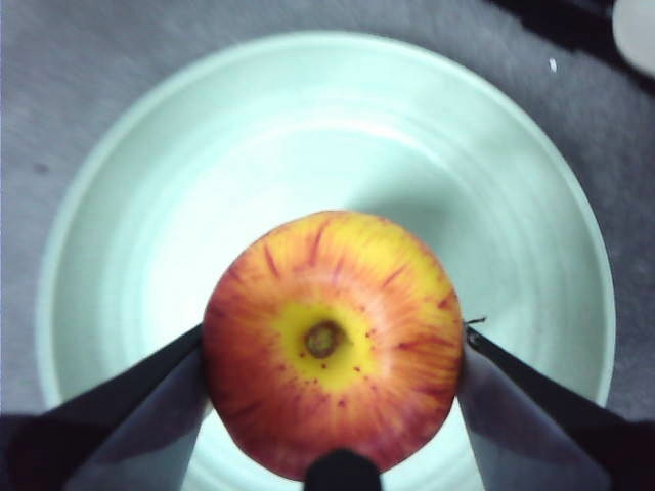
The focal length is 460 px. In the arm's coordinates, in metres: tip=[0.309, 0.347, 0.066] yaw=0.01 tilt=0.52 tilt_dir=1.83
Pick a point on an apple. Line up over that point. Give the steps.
Apple: pixel (333, 343)
Going straight down, the gripper lands at: (335, 333)
Error right in the image ≈ 0.003 m
Error up in the image ≈ -0.001 m
Image right, in the arm's axes = (cos(yaw), sin(yaw)) = (cos(0.01), sin(0.01)) = (1.000, 0.010)
Image up, in the arm's axes = (-sin(yaw), cos(yaw)) = (-0.010, 1.000)
Move = error right × image right + error up × image up = 0.003 × (1.000, 0.010) + (-0.001) × (-0.010, 1.000) = (0.003, -0.001) m
New position = tip + move = (0.309, 0.347) + (0.003, -0.001) = (0.312, 0.346) m
Distance to move = √(0.003² + (-0.001)²) = 0.003 m
Lined up to begin with (within 0.02 m)? 0.003 < 0.02, so yes
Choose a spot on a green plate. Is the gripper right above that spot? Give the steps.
Green plate: pixel (307, 133)
Going straight down, the gripper lands at: (335, 333)
Error right in the image ≈ -0.017 m
Error up in the image ≈ 0.076 m
Image right, in the arm's axes = (cos(yaw), sin(yaw)) = (cos(0.01), sin(0.01)) = (1.000, 0.010)
Image up, in the arm's axes = (-sin(yaw), cos(yaw)) = (-0.010, 1.000)
Move = error right × image right + error up × image up = -0.017 × (1.000, 0.010) + 0.076 × (-0.010, 1.000) = (-0.018, 0.076) m
New position = tip + move = (0.309, 0.347) + (-0.018, 0.076) = (0.291, 0.423) m
Distance to move = √((-0.018)² + 0.076²) = 0.078 m
Lined up (within 0.02 m)? 0.078 ≥ 0.02, so no
